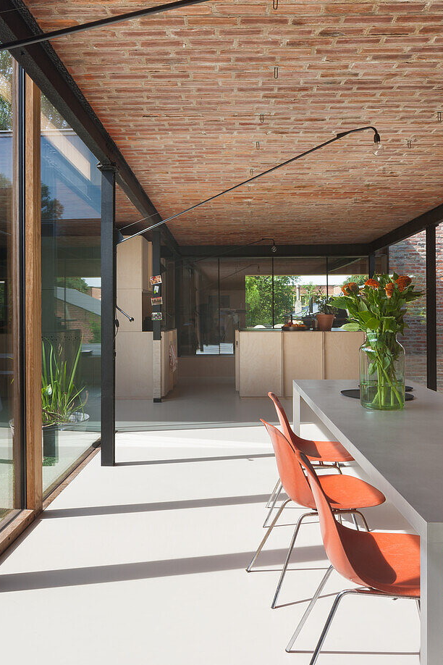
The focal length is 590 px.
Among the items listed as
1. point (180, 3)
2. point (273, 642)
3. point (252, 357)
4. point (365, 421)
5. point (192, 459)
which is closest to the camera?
point (180, 3)

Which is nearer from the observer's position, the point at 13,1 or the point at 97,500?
the point at 13,1

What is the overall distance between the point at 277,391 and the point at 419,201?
3616 mm

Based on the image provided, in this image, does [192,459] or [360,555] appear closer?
[360,555]

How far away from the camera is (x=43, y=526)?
3580 mm

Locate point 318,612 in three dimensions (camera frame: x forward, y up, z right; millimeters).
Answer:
(2493, -1206, 416)

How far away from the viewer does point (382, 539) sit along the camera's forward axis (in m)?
2.14

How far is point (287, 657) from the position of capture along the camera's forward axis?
83.7 inches

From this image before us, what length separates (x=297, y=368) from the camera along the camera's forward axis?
976 cm

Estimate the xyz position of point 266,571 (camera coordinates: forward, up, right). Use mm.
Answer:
(2898, -1197, 222)

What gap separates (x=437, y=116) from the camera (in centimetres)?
488

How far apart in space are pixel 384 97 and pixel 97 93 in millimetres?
2116

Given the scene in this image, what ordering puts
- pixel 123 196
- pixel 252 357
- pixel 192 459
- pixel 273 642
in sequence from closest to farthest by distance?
1. pixel 273 642
2. pixel 192 459
3. pixel 123 196
4. pixel 252 357

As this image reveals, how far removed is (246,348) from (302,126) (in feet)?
16.4

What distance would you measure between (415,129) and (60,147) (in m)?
3.02

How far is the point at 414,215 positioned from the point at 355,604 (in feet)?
24.7

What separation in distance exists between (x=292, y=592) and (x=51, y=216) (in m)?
3.06

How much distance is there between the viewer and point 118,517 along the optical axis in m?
3.74

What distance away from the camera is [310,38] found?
11.5 feet

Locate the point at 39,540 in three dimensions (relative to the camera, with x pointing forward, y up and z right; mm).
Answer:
(3338, -1201, -1051)

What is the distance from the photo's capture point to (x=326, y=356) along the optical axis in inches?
386

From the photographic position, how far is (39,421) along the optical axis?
12.4ft

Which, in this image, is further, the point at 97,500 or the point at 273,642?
the point at 97,500
